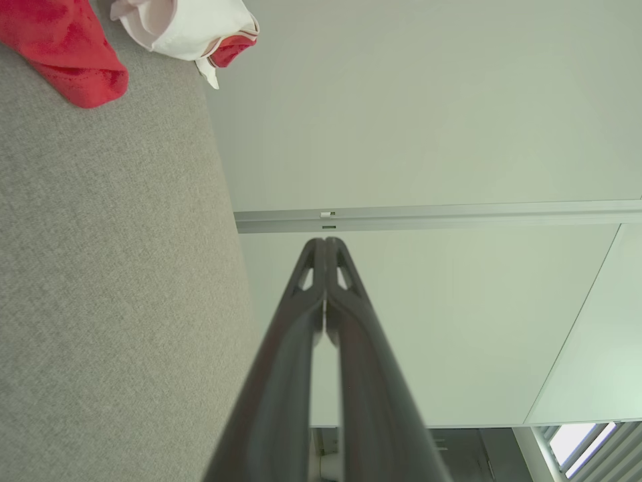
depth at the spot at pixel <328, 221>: 0.83 m
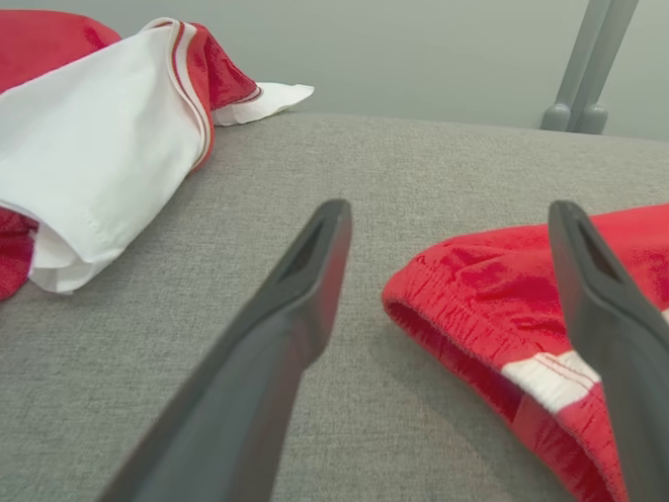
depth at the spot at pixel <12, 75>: 0.27 m
